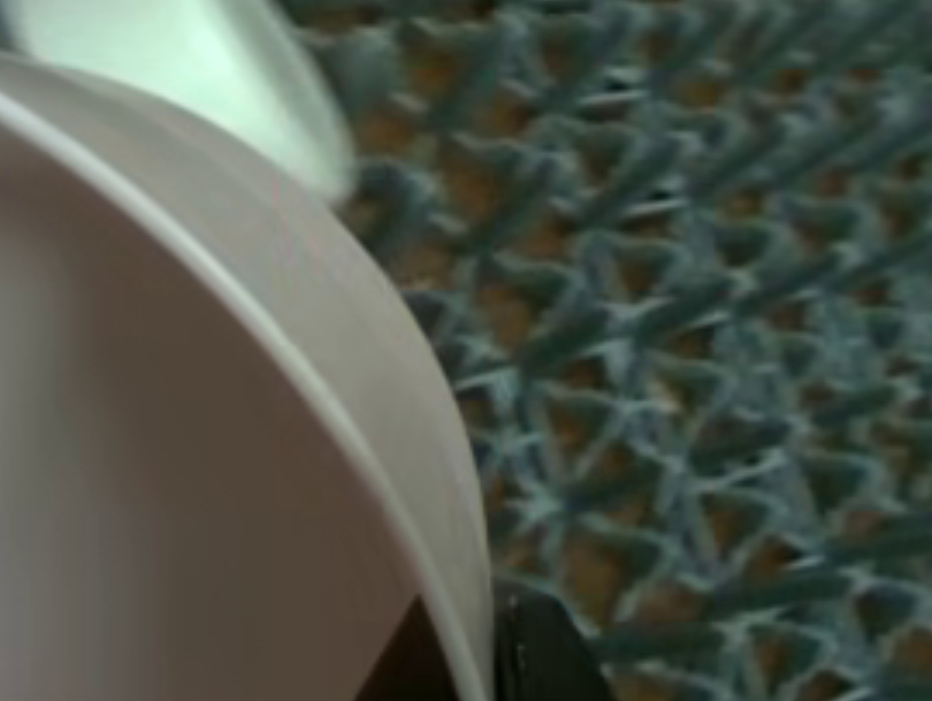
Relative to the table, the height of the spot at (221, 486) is 24 cm.
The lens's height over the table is 38 cm.
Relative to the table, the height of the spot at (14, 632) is 21 cm.
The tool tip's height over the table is 28 cm.
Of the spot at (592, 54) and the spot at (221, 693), the spot at (221, 693) is higher.
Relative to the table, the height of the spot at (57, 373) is 24 cm.
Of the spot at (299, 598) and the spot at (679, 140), the spot at (679, 140) is lower.
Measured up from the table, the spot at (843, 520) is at 0 cm.
